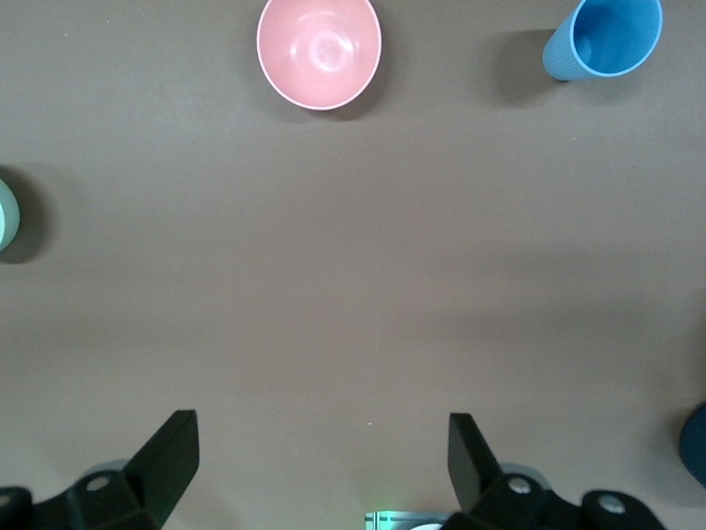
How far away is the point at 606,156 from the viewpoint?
0.525 m

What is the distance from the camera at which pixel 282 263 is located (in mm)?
579

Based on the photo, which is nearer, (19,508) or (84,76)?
(19,508)

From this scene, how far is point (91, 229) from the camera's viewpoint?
58.1 cm

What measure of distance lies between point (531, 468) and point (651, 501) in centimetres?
19.4

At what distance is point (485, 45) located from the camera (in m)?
0.501

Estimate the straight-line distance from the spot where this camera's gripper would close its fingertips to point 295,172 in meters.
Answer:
0.430

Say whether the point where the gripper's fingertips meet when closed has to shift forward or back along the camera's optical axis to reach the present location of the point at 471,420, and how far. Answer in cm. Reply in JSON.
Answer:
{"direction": "back", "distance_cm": 2.3}

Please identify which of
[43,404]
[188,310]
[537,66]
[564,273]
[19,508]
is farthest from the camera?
[43,404]

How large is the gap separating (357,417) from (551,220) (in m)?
0.388

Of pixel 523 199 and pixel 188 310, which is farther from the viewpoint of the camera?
pixel 188 310

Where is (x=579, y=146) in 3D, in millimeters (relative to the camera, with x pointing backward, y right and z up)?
(-524, 277, 149)

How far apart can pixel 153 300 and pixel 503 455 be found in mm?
563

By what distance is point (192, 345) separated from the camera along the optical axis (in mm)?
618

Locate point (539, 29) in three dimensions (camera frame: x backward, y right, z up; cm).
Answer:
(-49.3, 21.5, 27.7)

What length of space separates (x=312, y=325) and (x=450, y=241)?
222 millimetres

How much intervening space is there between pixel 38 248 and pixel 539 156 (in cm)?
68.7

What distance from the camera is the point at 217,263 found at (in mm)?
584

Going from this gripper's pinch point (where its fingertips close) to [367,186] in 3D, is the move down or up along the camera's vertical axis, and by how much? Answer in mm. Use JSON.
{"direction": "up", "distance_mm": 163}

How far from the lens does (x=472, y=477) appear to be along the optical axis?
11.8 cm

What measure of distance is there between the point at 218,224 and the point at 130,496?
1.624 ft

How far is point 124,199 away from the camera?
569mm

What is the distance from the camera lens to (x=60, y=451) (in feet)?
2.225

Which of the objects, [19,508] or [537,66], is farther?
[537,66]

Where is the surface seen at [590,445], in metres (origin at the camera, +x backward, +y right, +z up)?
(-0.628, 0.349, -0.265)

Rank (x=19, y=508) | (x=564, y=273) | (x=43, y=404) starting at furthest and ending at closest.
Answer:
(x=43, y=404) > (x=564, y=273) > (x=19, y=508)

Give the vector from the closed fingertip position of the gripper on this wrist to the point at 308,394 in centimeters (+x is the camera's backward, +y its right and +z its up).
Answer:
(-46.6, -5.9, -12.9)
